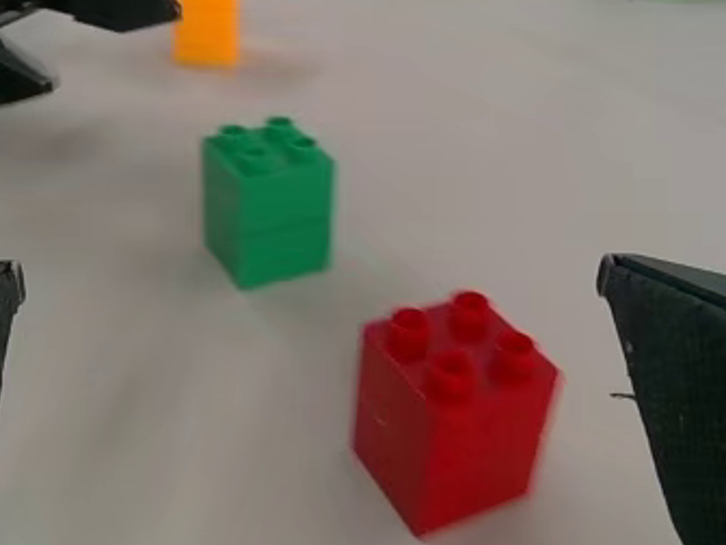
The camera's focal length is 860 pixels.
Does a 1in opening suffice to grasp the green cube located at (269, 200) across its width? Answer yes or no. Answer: no
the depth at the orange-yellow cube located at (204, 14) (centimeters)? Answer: 42cm
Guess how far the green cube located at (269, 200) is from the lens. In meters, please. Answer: 0.26m
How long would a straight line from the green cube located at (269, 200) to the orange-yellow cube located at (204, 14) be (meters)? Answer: 0.19m
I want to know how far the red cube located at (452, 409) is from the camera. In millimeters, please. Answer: 170mm
